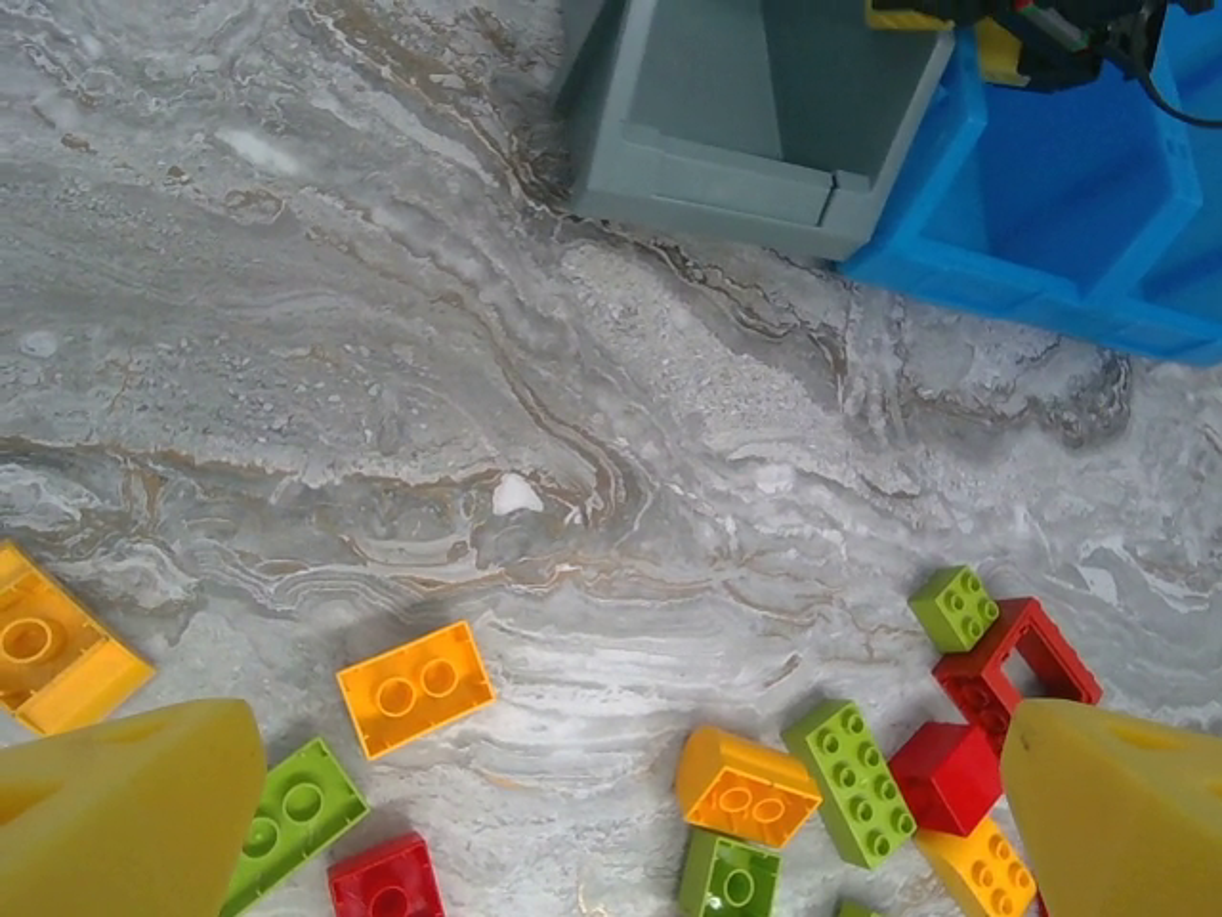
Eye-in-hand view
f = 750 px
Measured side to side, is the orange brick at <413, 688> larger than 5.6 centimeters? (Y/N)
N
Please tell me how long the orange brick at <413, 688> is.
4.7 centimeters
